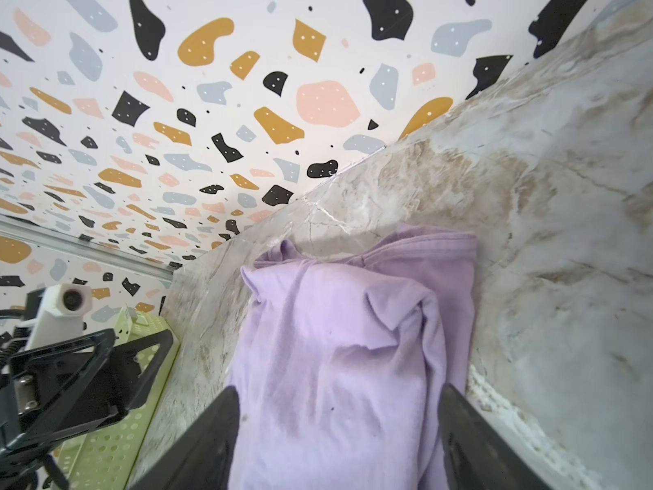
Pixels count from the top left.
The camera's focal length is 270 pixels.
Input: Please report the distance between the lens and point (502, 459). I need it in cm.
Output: 6.2
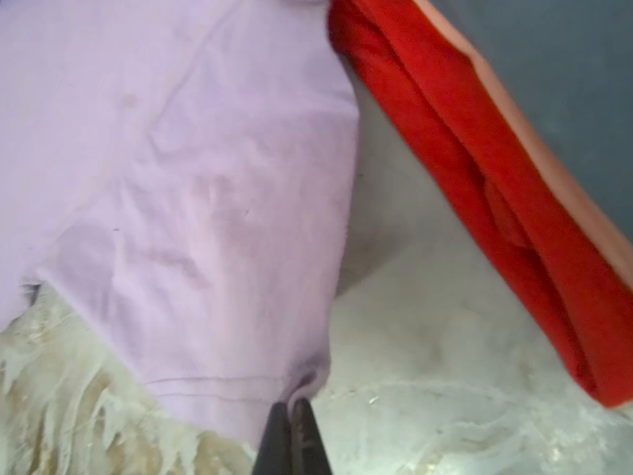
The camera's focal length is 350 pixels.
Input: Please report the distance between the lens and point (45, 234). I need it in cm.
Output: 21.6
